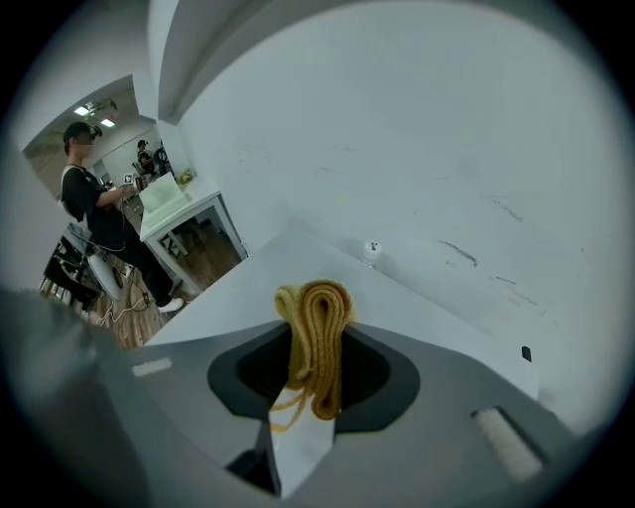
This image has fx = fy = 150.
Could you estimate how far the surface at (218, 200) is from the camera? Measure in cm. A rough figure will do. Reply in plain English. The depth is 94 centimetres.
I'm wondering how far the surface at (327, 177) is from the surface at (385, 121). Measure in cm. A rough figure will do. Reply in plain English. That's roughly 15 centimetres.
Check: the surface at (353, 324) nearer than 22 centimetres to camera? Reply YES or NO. YES.
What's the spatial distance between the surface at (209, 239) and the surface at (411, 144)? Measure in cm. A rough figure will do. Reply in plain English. Best guess: 216 centimetres.
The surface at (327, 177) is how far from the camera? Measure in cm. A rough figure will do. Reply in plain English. The depth is 30 centimetres.
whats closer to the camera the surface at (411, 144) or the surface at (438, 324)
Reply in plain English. The surface at (438, 324), it seems.
